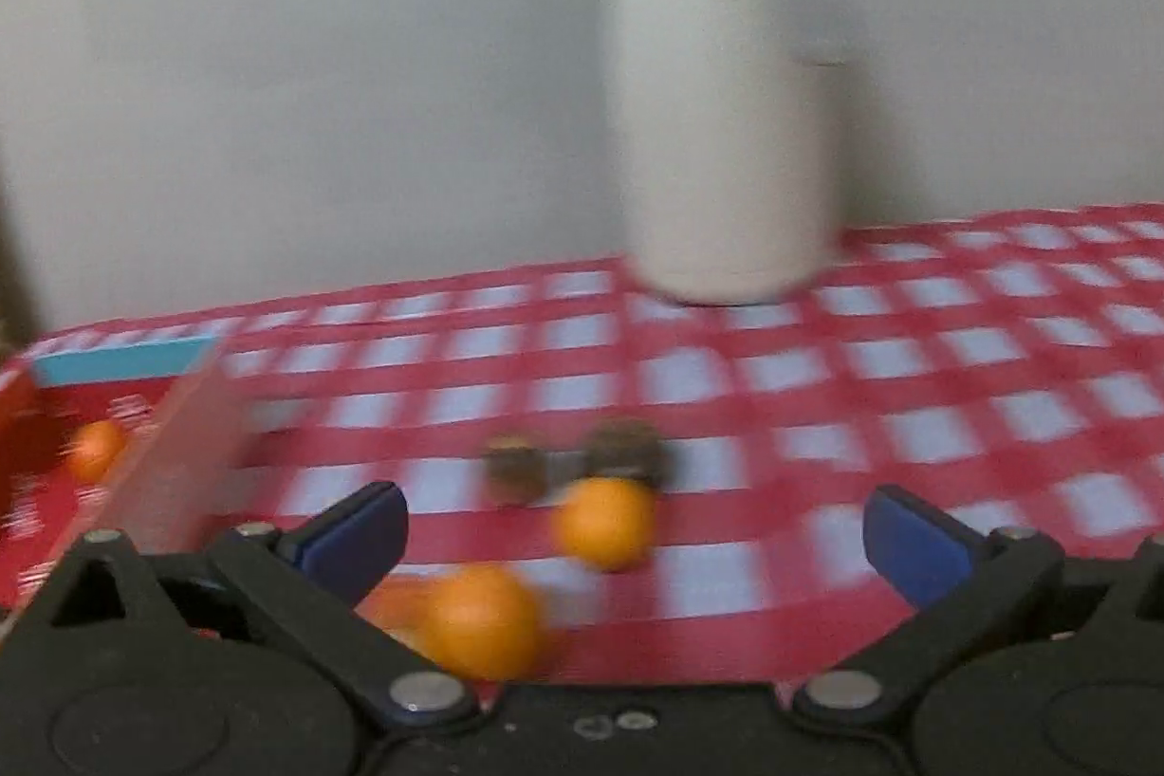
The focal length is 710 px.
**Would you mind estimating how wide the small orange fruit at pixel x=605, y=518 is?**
35 mm

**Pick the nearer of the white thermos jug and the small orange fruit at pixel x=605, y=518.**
The small orange fruit

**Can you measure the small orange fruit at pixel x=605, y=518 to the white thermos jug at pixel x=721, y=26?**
242 mm

